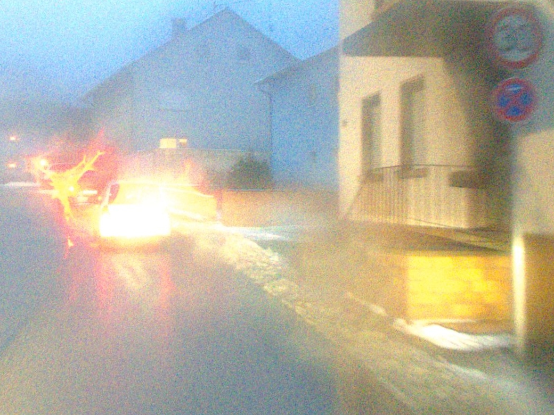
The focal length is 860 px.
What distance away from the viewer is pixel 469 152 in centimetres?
1107

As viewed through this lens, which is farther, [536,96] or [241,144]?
[241,144]

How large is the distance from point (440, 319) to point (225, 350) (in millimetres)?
2605

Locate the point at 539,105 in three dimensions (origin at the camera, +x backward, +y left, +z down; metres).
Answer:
(-8.18, -2.42, -0.91)

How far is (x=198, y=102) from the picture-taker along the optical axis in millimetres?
49012

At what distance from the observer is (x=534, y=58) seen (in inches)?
387

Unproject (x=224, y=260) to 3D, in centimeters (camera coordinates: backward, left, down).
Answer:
(-1612, 99, 94)

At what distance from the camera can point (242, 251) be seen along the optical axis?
51.8 ft

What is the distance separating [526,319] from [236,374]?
12.7 feet

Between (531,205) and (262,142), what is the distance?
41115 millimetres

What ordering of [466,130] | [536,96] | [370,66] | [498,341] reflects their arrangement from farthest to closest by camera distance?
[370,66] > [466,130] > [536,96] > [498,341]

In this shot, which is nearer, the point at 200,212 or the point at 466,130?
the point at 466,130

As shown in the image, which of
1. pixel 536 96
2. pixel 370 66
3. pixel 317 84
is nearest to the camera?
pixel 536 96

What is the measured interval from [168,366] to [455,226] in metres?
5.23

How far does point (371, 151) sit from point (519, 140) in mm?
5031

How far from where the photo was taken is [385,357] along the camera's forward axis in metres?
7.71

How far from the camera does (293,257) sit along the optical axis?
16.2 m

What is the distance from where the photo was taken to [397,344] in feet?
26.6

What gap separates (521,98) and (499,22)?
27.9 inches

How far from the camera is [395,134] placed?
1353 centimetres

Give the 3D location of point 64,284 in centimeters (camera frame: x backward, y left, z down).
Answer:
(-1223, 307, 107)

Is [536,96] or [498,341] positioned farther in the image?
[536,96]

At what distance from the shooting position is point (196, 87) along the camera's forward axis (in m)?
49.0
